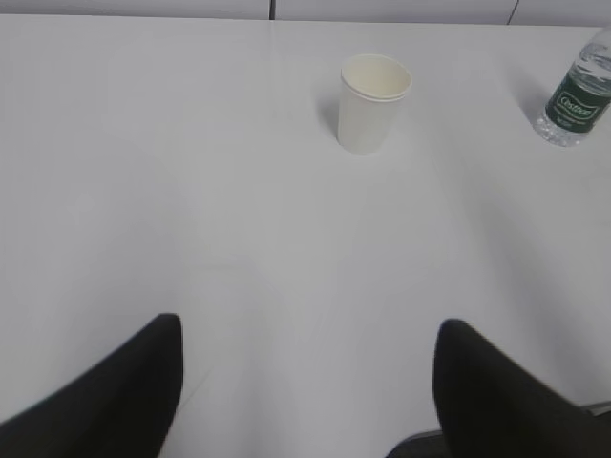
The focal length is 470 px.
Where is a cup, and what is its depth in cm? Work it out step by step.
Location: (371, 102)
Opposite edges: (371, 152), (377, 54)
Size in pixels = √((377 - 371)² + (152 - 54)²) = 98 px
Physical size ≈ 9.9 cm
Distance = focal length · physical size / size in pixels = 470 · 9.9 / 98 = 47.5 cm
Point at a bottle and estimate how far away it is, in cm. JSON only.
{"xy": [577, 98], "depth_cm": 52.3}
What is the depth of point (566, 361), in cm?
38.2
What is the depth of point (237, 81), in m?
0.575
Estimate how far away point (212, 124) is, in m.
0.521
